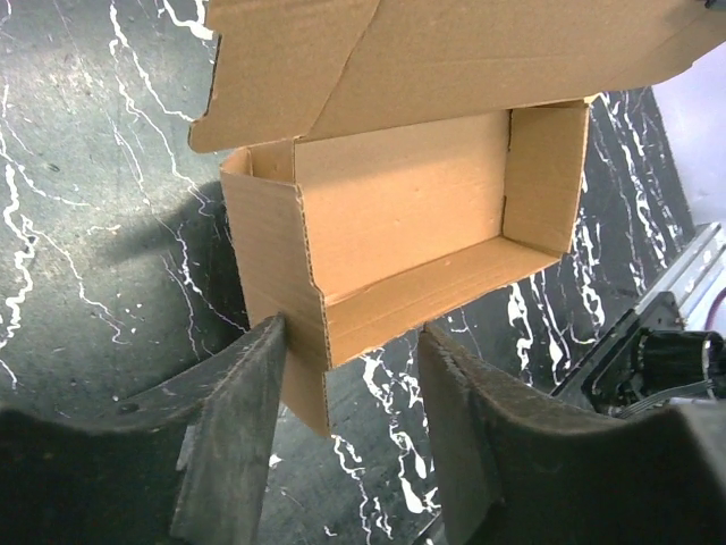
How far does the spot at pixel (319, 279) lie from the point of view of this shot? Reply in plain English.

The spot at pixel (319, 279) is at a depth of 23.1cm.

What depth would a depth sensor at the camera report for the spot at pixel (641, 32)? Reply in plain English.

The spot at pixel (641, 32) appears at a camera distance of 17.6cm.

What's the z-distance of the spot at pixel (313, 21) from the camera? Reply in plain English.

Relative to the camera, the spot at pixel (313, 21) sits at a depth of 10.4cm.

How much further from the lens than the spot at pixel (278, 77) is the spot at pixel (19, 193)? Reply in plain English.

The depth gap between the spot at pixel (278, 77) and the farther spot at pixel (19, 193) is 6.2cm.

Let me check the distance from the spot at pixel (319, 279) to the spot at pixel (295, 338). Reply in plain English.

Taking depth into account, the spot at pixel (319, 279) and the spot at pixel (295, 338) are 7.8cm apart.

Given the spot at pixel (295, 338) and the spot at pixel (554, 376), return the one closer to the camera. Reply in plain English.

Checking the spot at pixel (295, 338) against the spot at pixel (554, 376), the one with less depth is the spot at pixel (295, 338).

